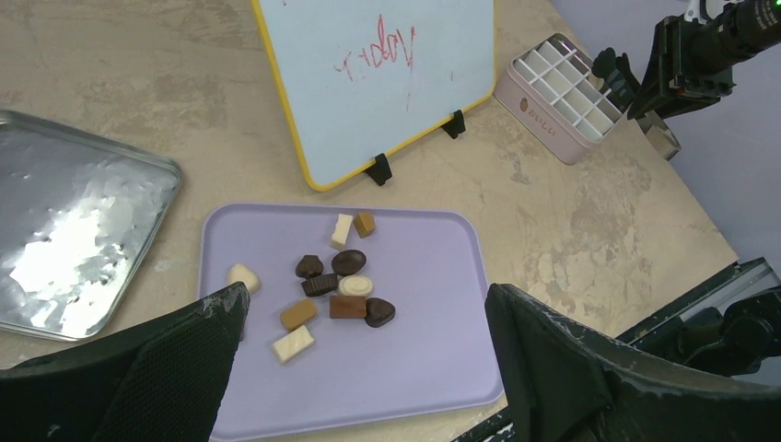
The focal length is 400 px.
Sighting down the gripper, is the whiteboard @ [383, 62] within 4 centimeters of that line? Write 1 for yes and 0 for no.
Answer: 0
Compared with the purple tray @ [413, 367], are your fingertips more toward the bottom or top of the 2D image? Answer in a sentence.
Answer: The fingertips are closer to the top edge than the purple tray @ [413, 367].
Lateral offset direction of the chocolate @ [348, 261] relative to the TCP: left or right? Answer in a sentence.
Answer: For alignment with the chocolate @ [348, 261], the direction of travel is left.
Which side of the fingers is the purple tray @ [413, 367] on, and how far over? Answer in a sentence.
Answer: Relative to the jaws, the side-to-side position of the purple tray is 2.6 centimeters right.
